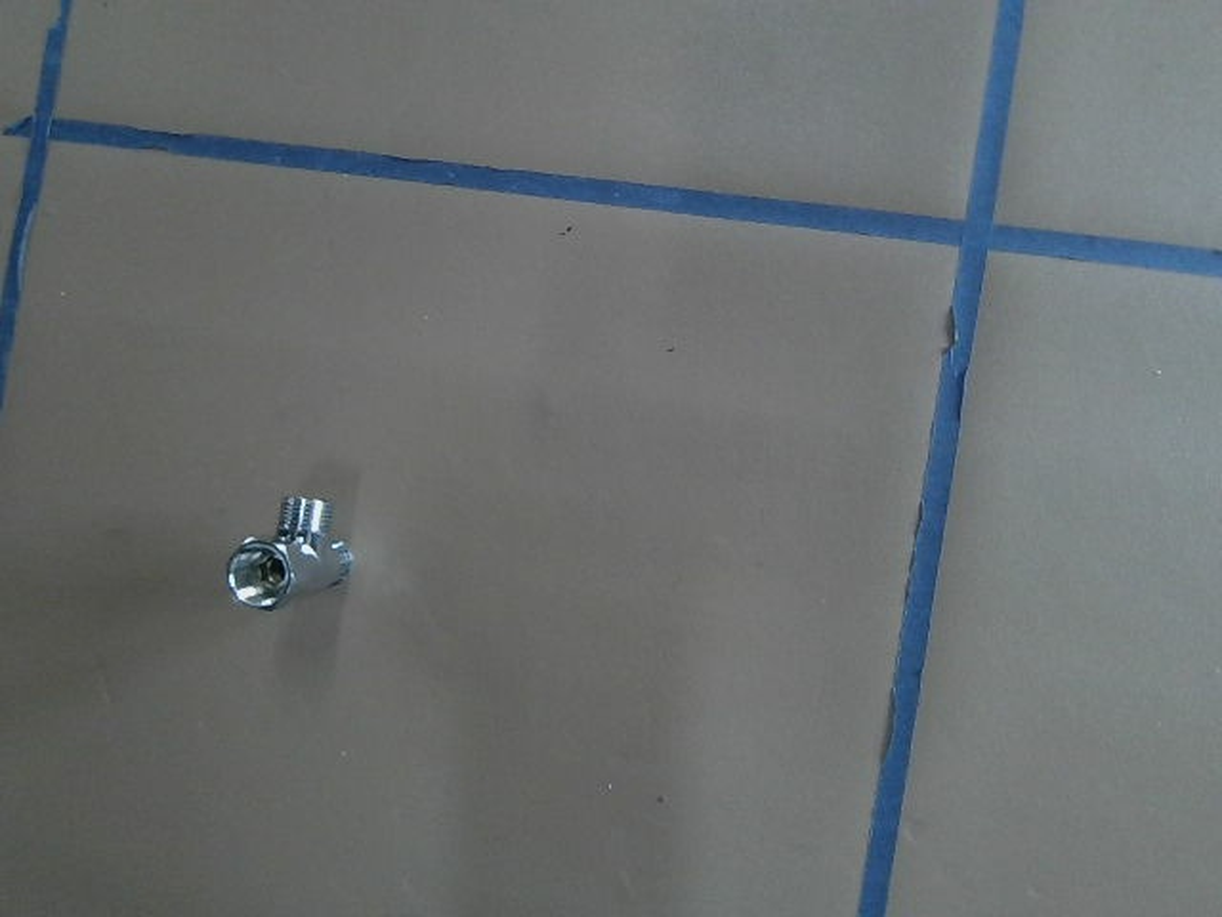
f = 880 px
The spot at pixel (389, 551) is 0.000 metres above the work surface.
